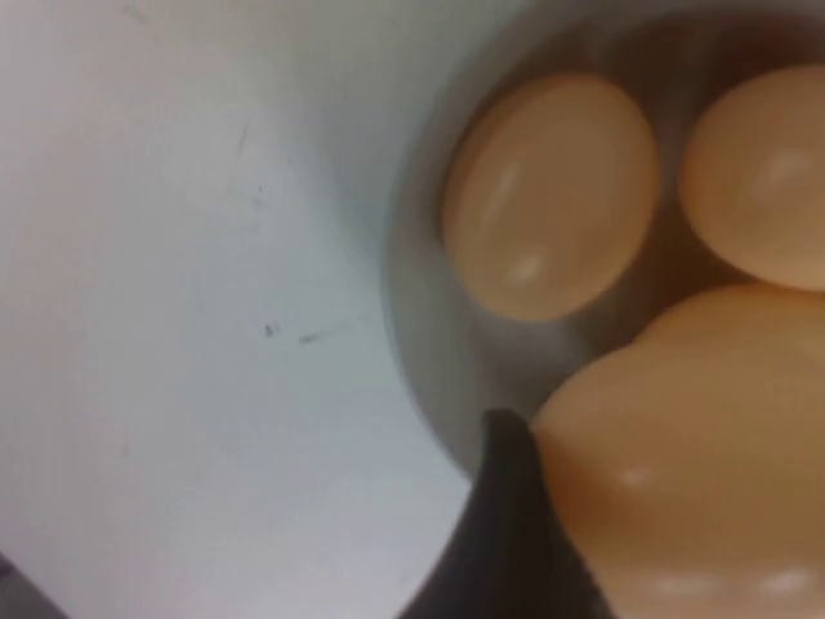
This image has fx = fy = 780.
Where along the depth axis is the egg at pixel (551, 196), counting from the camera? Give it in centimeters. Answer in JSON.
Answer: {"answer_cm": 16.0}
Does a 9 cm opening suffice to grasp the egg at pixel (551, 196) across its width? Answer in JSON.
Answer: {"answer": true}
